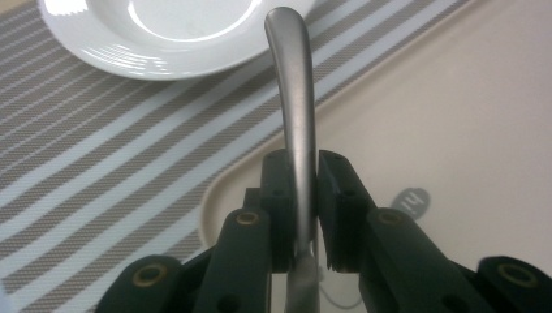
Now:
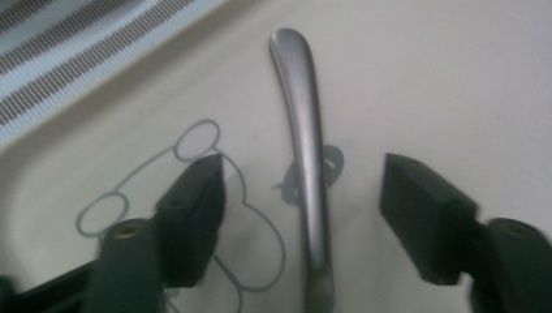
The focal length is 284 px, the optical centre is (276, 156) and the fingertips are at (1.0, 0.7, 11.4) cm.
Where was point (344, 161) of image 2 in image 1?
[429, 199]
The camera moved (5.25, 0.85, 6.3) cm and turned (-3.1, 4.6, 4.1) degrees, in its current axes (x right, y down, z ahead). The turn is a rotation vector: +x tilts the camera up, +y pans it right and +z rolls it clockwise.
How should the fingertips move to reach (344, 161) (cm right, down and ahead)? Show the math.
In image 1: (429, 199)
Lens distortion: small
Corrected for the turn = (429, 199) rotated by (3.1, -4.6, -4.1) degrees = (402, 172)
Shift in x = 402 - 344 = 58 px
Pixels from centre = 402 - 276 = 126 px
Depth = (focal length * move right - pixels from centre * move ahead) / shift = (284 * 5.25 - 126 * 6.3) / 58 = (1491 - 793.8) / 58 = 697.2 / 58 = 12.0 cm
Right of the camera = (x - centre x) * depth / focal length = (344 - 276) * 12.0 / 284 = 2.9 cm
Down from the camera = (y - centre y) * depth / focal length = (161 - 156) * 12.0 / 284 = 0.2 cm
From the fingertips = (right, down, depth) - fingertips = (2.9, 0.2, 12.0) - (1.0, 0.7, 11.4) = (1.9, -0.5, 0.6) cm
Between the fingers? maybe
